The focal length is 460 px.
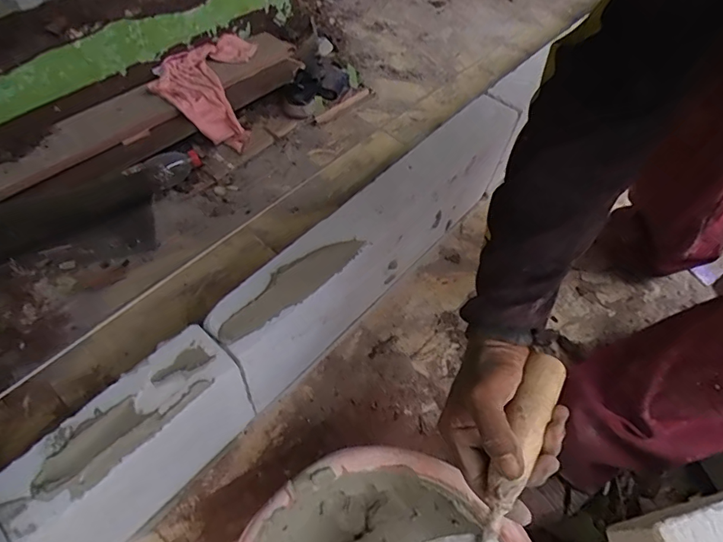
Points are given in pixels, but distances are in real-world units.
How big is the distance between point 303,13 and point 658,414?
1.216 meters

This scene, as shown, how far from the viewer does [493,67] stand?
125.8cm

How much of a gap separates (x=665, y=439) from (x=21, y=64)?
113.5cm

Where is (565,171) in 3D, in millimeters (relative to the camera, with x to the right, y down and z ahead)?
(153, -75, 355)

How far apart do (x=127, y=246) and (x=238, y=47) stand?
55.7cm

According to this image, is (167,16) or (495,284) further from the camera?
(167,16)

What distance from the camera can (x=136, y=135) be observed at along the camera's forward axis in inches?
34.47

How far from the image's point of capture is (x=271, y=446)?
628mm

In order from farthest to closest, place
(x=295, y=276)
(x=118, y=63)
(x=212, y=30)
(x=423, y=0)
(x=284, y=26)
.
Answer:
(x=423, y=0)
(x=284, y=26)
(x=212, y=30)
(x=118, y=63)
(x=295, y=276)

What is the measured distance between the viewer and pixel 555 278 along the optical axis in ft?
1.241

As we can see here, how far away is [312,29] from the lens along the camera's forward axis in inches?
47.86

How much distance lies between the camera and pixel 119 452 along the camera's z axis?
41.8 cm

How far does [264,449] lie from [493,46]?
1.216 m

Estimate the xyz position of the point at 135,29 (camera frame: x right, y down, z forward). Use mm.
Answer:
(-456, -487, 894)

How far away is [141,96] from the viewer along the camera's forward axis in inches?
36.76

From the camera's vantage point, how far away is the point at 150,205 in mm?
837

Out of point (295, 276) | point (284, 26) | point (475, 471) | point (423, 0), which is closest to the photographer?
point (475, 471)

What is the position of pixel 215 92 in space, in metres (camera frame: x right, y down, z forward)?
(-0.313, -0.381, 0.957)

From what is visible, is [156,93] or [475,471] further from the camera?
[156,93]

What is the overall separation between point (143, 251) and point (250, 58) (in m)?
0.531

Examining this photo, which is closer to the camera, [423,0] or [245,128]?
[245,128]

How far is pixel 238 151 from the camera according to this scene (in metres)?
0.951

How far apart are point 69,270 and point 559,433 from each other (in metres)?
0.778
